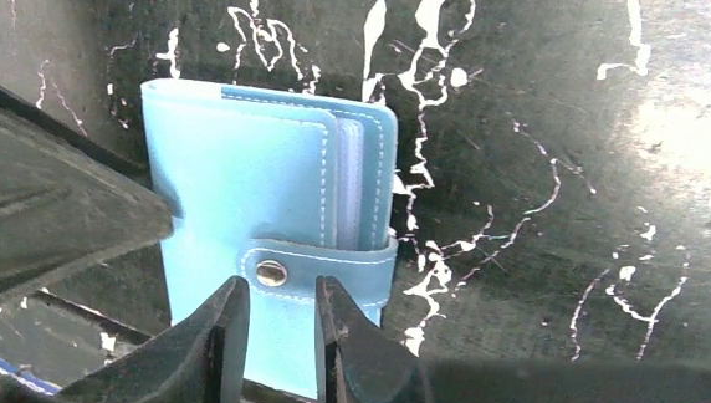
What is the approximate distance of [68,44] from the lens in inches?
7.20

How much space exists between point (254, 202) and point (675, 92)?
113 mm

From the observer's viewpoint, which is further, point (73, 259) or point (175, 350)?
point (73, 259)

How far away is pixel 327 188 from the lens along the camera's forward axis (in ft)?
0.507

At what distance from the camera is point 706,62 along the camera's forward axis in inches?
5.21

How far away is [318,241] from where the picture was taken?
0.162m

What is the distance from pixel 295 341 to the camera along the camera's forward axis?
0.178m

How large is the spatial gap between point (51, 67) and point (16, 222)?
0.260 ft

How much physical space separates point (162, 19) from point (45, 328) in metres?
0.190

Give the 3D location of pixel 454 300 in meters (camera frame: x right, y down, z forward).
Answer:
(0.032, 0.033, 0.180)

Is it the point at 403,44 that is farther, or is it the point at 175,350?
the point at 403,44

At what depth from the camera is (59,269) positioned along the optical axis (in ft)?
0.473

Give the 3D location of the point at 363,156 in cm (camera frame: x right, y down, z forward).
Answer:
(0.2, -1.3, 15.6)

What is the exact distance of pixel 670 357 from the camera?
0.165 meters

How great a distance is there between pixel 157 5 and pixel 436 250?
0.385 feet

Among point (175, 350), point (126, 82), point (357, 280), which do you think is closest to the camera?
point (175, 350)

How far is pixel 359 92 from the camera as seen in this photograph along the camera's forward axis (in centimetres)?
16.0

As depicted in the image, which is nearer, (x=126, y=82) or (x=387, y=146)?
(x=387, y=146)

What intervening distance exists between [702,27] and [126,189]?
15.1 centimetres

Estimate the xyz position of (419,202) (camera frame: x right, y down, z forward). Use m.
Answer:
(0.019, 0.000, 0.169)

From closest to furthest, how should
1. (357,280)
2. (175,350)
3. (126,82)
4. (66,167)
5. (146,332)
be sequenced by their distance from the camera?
(175,350) < (66,167) < (357,280) < (126,82) < (146,332)

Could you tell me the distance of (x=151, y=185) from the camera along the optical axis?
0.610ft

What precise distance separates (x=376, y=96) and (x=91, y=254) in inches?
3.74
